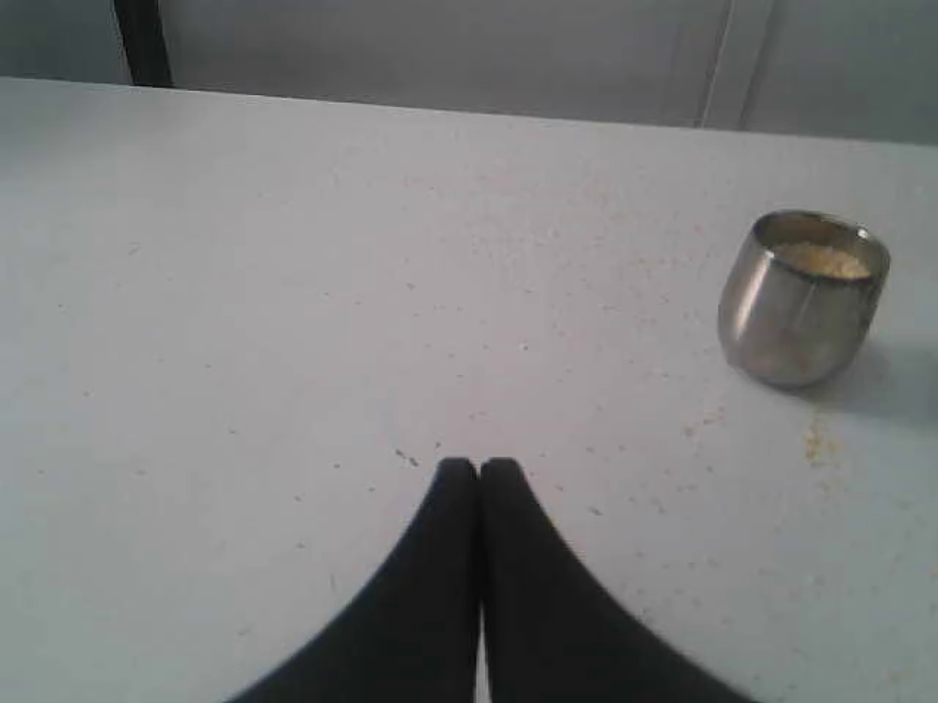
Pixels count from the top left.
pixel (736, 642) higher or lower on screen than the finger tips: Lower.
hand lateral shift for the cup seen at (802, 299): Right 16.2 cm.
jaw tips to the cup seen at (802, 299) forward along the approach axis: 23.4 cm.
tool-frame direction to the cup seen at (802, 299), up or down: Down.
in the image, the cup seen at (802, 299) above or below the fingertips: Above.
